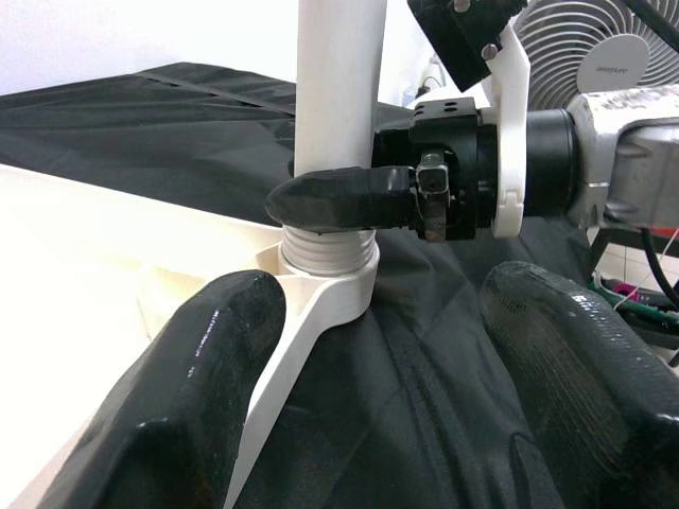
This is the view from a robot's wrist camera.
Question: The spot at x=266, y=491 from the spot at x=224, y=252, distance (cm)?
Answer: 13.1

Question: In this picture, how far from the camera is the spot at x=266, y=491 (cm)?
Answer: 15.4

Question: the depth at the spot at x=454, y=459 (cm)?
Answer: 16.8

Question: What depth does the camera see the spot at x=292, y=241 at (cm)?
Answer: 20.6

Question: What depth would a depth sensor at the camera report for the spot at x=224, y=252 (cm)?
Answer: 24.4

Question: How far off is the spot at x=376, y=174 from whoever took this picture (cm)?
Answer: 16.7

Question: How far is the spot at x=624, y=169 from where the picture was taken (cm)?
Answer: 16.0

